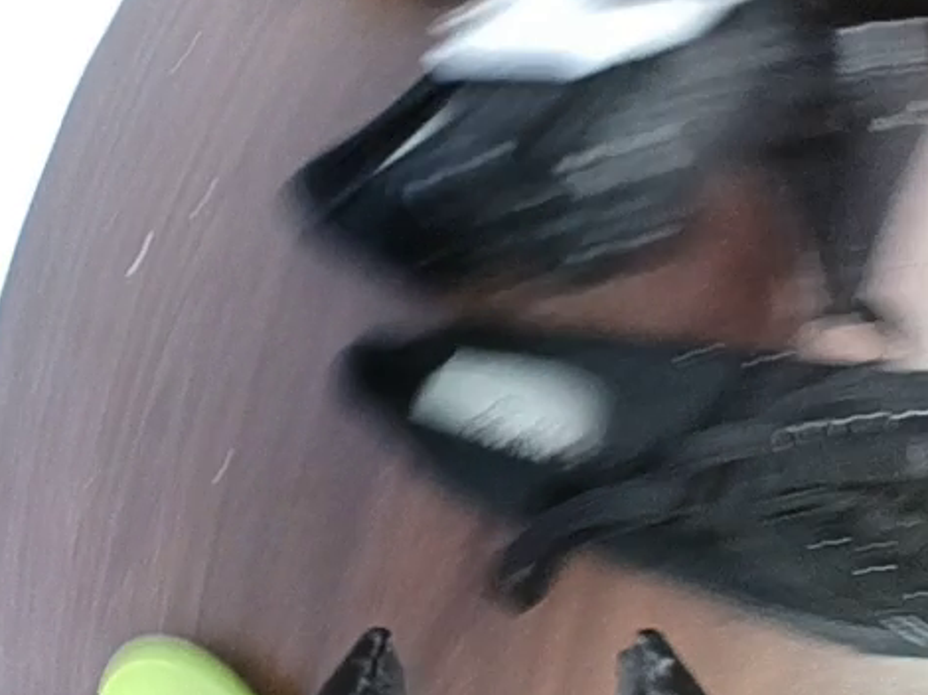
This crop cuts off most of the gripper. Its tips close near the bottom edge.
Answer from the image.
**What is the depth gap between the gripper fingertips and the shoe at (925, 514), along the approach direction only?**
approx. 0.052 metres

**For the next grasp on the shoe at (925, 514), shift left or shift right?**
right

